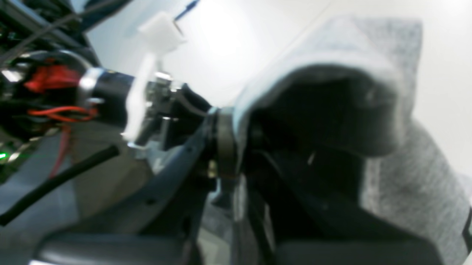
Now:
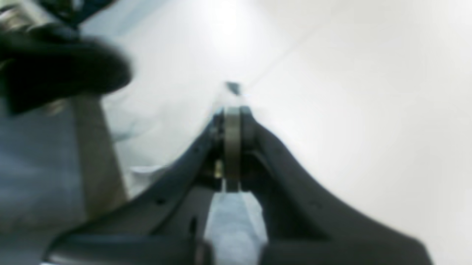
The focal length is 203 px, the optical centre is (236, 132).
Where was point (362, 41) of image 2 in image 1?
[384, 10]
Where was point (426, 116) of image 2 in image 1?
[456, 65]
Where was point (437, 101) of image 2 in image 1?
[463, 51]
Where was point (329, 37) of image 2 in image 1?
[352, 11]
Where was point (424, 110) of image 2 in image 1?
[453, 60]
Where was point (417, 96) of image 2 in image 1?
[444, 49]
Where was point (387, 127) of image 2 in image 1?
[420, 78]
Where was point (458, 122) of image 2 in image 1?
out of view
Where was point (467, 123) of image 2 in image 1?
out of view
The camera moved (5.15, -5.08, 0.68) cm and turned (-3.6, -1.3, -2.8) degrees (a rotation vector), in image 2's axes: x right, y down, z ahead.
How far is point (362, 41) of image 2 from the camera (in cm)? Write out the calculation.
In image 1: (384, 10)
Lens distortion: small
Without the rotation = (384, 10) rotated by (3.6, 1.3, 2.8) degrees = (404, -2)
Shift in y = -2 − 41 = -43 px
Pixels from centre = -2 − 132 = -134 px
Depth = (focal length × move down − pixels from centre × move ahead) / shift = (203 × (-5.08) − (-134) × 0.68) / (-43) = (-1031.24 − (-91.12)) / (-43) = -940.12 / (-43) = 21.9 cm
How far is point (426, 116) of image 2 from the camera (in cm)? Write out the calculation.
In image 1: (456, 65)
Lens distortion: too large to triangulate
Depth by eye ≈ 17.0 cm
